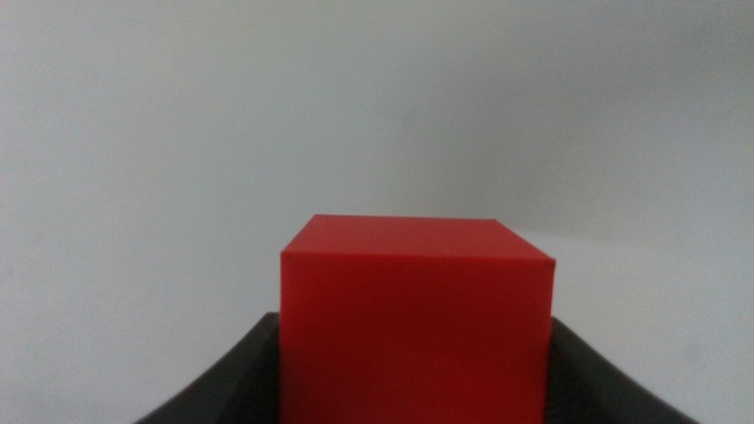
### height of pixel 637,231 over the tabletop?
0 mm

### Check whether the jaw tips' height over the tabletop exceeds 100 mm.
nope

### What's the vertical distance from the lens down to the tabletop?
192 mm

